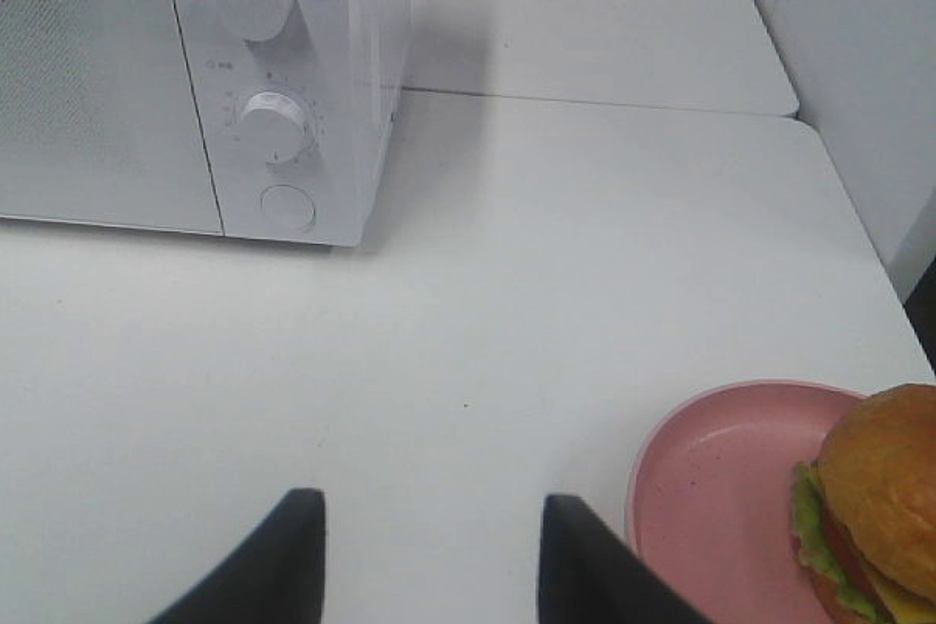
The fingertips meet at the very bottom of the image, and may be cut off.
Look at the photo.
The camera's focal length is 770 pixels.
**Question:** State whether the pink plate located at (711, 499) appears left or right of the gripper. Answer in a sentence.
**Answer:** From the hand's current position, the pink plate located at (711, 499) is to the right.

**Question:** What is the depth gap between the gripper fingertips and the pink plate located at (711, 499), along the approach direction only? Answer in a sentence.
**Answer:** The along-axis distance from the fingertips to the pink plate located at (711, 499) works out to 9.3 in.

